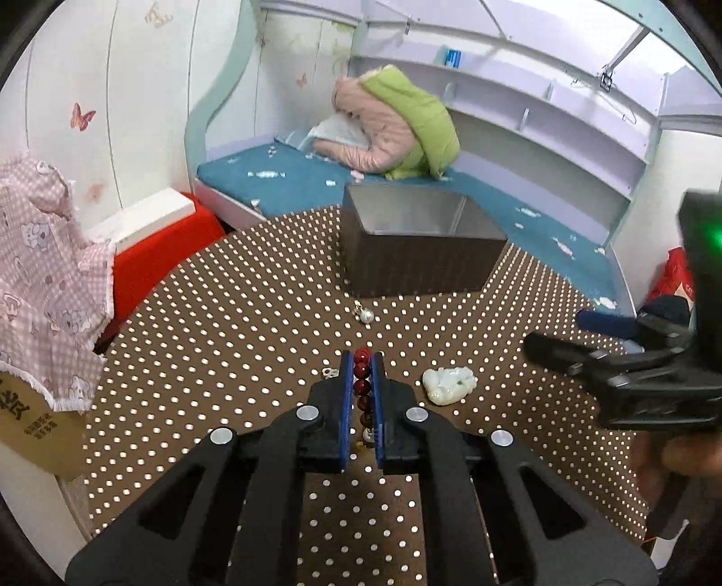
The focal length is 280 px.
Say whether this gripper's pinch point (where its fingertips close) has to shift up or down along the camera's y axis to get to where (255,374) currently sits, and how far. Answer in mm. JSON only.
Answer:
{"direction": "down", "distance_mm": 23}

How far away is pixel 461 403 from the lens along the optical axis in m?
0.179

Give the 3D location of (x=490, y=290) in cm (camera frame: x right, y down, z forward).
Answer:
(14.1, 0.0, 27.9)

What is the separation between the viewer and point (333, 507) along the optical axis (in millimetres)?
119

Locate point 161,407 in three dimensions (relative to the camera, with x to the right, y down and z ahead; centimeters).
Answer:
(-13.6, 8.0, 13.9)

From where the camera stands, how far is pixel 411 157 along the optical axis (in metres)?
1.160

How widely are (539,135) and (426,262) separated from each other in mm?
1475

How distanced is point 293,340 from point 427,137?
1216mm

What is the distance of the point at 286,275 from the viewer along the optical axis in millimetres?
251

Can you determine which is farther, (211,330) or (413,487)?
(211,330)

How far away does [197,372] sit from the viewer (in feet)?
0.543

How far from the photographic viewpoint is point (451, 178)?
1.363 metres

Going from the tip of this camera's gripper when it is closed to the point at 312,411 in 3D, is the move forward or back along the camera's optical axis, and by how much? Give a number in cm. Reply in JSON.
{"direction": "back", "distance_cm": 5.9}

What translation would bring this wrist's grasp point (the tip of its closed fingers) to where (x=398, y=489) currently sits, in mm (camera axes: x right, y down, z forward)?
(22, 83, 1)

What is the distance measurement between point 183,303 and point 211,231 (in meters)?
0.987

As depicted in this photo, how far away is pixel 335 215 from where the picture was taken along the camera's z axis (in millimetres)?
343

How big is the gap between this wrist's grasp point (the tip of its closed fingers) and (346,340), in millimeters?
79

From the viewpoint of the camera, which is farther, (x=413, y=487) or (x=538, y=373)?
(x=538, y=373)

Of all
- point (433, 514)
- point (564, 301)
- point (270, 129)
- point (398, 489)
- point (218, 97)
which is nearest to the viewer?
point (433, 514)

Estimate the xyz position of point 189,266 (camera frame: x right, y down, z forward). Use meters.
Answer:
(-0.173, -0.025, 0.240)

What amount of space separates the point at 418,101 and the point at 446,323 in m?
1.267

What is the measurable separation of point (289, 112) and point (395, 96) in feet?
2.235

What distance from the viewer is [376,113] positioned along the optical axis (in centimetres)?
106.4

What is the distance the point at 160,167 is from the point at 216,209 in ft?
1.247

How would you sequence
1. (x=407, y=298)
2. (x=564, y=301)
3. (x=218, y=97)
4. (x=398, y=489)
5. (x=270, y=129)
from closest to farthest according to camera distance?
1. (x=398, y=489)
2. (x=407, y=298)
3. (x=564, y=301)
4. (x=218, y=97)
5. (x=270, y=129)

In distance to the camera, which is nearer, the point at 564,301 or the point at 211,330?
the point at 211,330

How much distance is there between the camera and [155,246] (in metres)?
0.819
